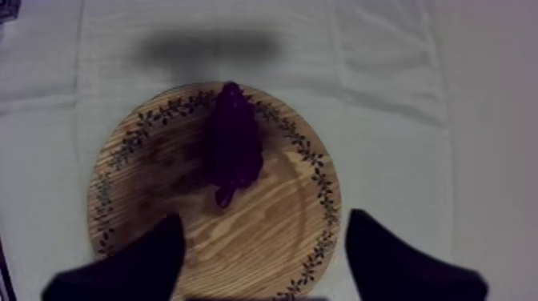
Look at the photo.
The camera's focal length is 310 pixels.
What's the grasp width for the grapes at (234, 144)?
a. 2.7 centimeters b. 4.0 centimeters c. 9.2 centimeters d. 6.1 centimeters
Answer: d
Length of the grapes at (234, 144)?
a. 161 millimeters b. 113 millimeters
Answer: b
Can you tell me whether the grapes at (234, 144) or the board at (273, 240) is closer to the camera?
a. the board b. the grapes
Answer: b
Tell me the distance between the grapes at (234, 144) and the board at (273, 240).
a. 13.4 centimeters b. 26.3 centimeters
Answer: a
